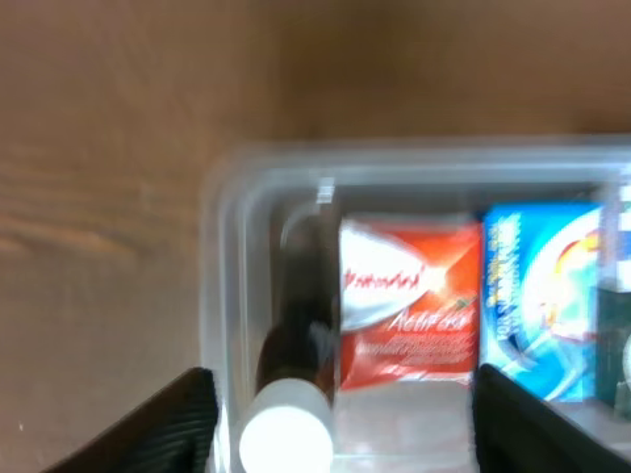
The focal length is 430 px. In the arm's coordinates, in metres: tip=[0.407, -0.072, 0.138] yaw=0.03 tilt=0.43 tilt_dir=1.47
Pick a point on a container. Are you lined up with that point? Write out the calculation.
Container: pixel (416, 178)
Spot straight below the gripper: (315, 286)
Gap right in the image: about 0.057 m
Gap up in the image: about 0.062 m
Image right, in the arm's axes = (cos(yaw), sin(yaw)) = (cos(0.03), sin(0.03)) = (1.000, 0.030)
Image up, in the arm's axes = (-sin(yaw), cos(yaw)) = (-0.030, 1.000)
Move = gap right * image right + gap up * image up = 0.057 * (1.000, 0.030) + 0.062 * (-0.030, 1.000) = (0.055, 0.064) m
Target = tip + move = (0.407, -0.072) + (0.055, 0.064) = (0.462, -0.008) m
Distance to move = sqrt(0.055^2 + 0.064^2) = 0.084 m
Lined up (within 0.02 m)? 0.084 >= 0.02, so no
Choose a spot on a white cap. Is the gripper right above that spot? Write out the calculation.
White cap: pixel (287, 432)
Spot straight below the gripper: (315, 286)
Gap right in the image: about -0.011 m
Gap up in the image: about -0.028 m
Image right, in the arm's axes = (cos(yaw), sin(yaw)) = (cos(0.03), sin(0.03)) = (1.000, 0.030)
Image up, in the arm's axes = (-sin(yaw), cos(yaw)) = (-0.030, 1.000)
Move = gap right * image right + gap up * image up = -0.011 * (1.000, 0.030) + (-0.028) * (-0.030, 1.000) = (-0.010, -0.028) m
Target = tip + move = (0.407, -0.072) + (-0.010, -0.028) = (0.397, -0.100) m
Distance to move = sqrt((-0.010)^2 + (-0.028)^2) = 0.030 m
Lined up (within 0.02 m)? 0.030 >= 0.02, so no
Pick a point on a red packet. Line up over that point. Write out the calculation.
Red packet: pixel (410, 267)
Spot straight below the gripper: (315, 286)
Gap right in the image: about 0.044 m
Gap up in the image: about 0.015 m
Image right, in the arm's axes = (cos(yaw), sin(yaw)) = (cos(0.03), sin(0.03)) = (1.000, 0.030)
Image up, in the arm's axes = (-sin(yaw), cos(yaw)) = (-0.030, 1.000)
Move = gap right * image right + gap up * image up = 0.044 * (1.000, 0.030) + 0.015 * (-0.030, 1.000) = (0.044, 0.016) m
Target = tip + move = (0.407, -0.072) + (0.044, 0.016) = (0.451, -0.056) m
Distance to move = sqrt(0.044^2 + 0.016^2) = 0.047 m
Lined up already (within 0.02 m)? 0.047 >= 0.02, so no
